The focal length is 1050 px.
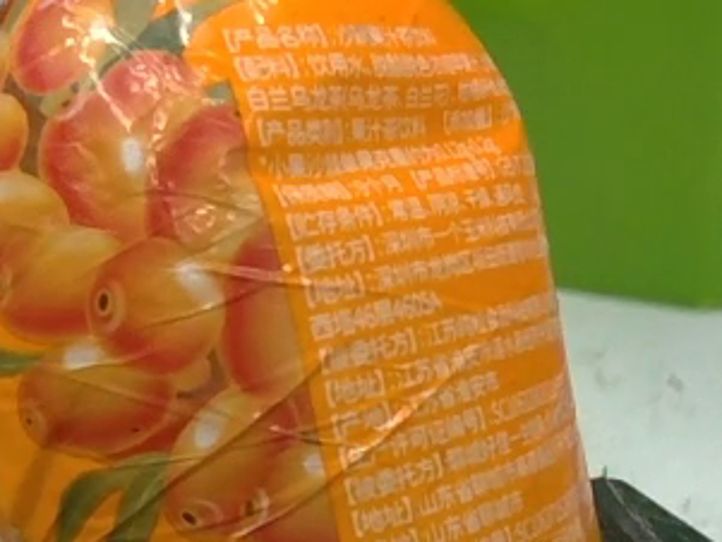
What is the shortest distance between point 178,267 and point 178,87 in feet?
0.049

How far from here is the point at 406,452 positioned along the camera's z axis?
8.6 centimetres

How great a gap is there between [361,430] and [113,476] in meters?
0.021

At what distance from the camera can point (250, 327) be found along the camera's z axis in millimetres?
82

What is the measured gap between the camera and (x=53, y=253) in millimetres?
87

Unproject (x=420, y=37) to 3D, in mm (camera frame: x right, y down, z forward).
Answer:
(5, -21, 96)

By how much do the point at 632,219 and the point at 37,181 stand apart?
56.0cm

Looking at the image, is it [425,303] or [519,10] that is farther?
[519,10]

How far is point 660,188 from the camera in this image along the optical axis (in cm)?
59.3

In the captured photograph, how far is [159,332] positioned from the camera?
8.3 cm

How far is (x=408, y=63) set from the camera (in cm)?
9.4

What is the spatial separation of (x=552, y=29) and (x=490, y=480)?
49.2cm

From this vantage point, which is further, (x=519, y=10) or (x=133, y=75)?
(x=519, y=10)

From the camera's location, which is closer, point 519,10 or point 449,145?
point 449,145

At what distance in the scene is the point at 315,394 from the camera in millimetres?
83

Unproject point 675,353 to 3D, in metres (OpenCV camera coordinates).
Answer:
(0.188, 0.050, 0.619)

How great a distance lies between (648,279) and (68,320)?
59.3 cm

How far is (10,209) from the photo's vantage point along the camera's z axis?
90 millimetres

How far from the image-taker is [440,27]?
99 millimetres

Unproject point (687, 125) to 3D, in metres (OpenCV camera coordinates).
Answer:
(0.172, -0.076, 0.558)

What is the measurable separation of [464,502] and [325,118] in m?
0.034
